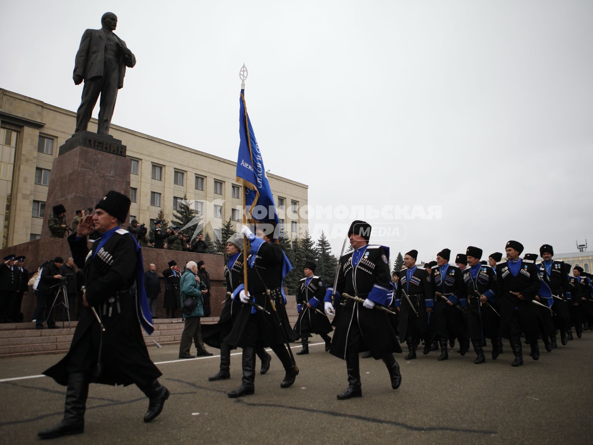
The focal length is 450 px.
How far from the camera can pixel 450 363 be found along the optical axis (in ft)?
26.5

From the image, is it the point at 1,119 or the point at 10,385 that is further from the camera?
the point at 1,119

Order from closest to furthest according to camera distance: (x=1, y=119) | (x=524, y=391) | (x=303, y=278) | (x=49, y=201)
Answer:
(x=524, y=391) → (x=303, y=278) → (x=49, y=201) → (x=1, y=119)

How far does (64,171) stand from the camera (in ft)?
44.3

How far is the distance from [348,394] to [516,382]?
253cm

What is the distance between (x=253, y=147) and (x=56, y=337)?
648 centimetres

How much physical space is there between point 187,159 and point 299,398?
50.5 meters

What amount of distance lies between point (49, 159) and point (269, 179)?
87.5ft

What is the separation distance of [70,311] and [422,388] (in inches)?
363

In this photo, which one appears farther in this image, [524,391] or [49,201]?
[49,201]

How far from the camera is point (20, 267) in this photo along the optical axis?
38.2ft

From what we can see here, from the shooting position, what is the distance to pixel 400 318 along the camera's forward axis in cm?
953

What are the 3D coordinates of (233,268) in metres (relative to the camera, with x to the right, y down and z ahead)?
(-0.84, 0.62, 6.08)

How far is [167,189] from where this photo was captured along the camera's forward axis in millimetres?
50269

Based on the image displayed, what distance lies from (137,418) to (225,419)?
2.75 feet

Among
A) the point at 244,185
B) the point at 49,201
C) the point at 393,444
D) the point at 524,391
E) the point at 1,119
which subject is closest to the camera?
the point at 393,444

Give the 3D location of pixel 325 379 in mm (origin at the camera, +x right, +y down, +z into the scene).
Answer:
(414, 2227, 6327)

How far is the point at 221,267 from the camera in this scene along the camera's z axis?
15.8 meters

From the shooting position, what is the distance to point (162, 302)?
1403cm

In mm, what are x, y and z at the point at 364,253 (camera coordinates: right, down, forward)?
(869, 393, 5682)

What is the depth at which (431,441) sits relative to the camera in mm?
3458

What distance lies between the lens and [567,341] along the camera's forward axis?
39.0 feet
